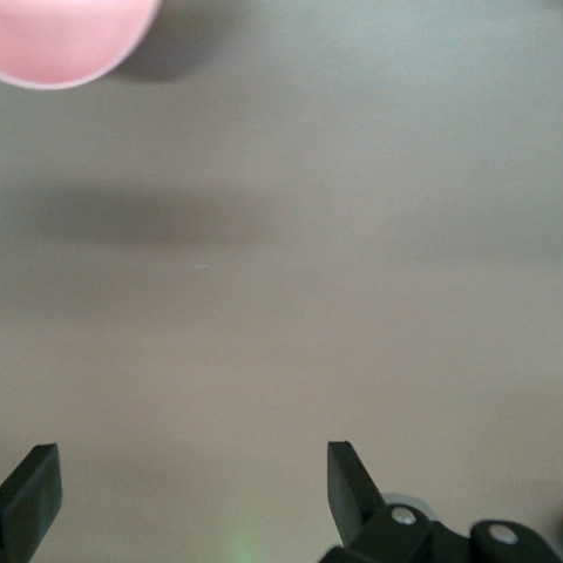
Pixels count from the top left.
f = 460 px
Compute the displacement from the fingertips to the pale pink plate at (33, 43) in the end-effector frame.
0.100 metres left / 0.186 metres up / 0.121 metres forward

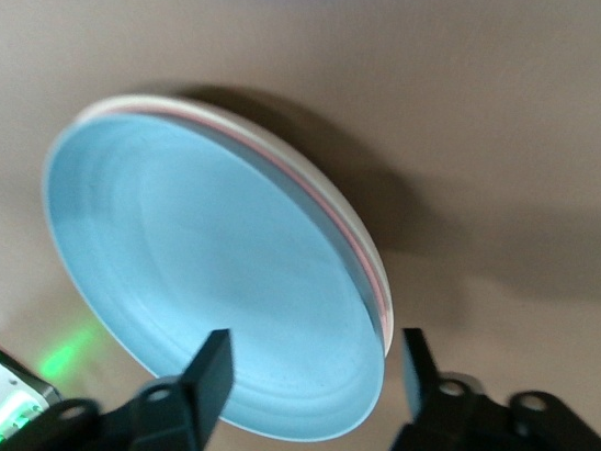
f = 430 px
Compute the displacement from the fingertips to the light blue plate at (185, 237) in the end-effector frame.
0.076 metres left / 0.025 metres up / 0.072 metres forward

